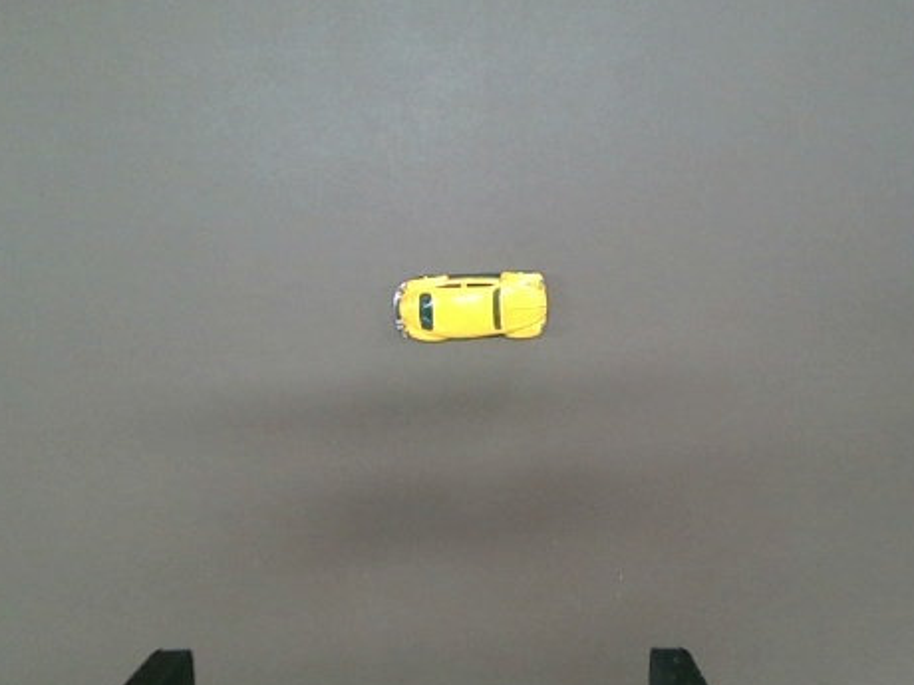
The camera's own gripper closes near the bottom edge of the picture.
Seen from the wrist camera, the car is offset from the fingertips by 1.3 centimeters right.
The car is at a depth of 53.2 centimeters.
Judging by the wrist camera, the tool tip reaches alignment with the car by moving up.
